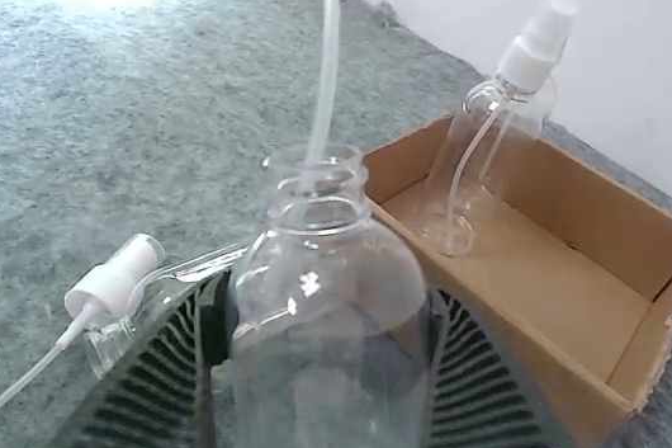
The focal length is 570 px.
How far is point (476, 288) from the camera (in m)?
0.22
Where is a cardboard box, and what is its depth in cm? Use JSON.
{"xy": [585, 273], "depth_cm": 36.6}
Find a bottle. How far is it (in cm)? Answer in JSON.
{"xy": [331, 350], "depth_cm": 11.8}
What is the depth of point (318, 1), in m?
0.63
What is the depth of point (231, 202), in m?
0.33
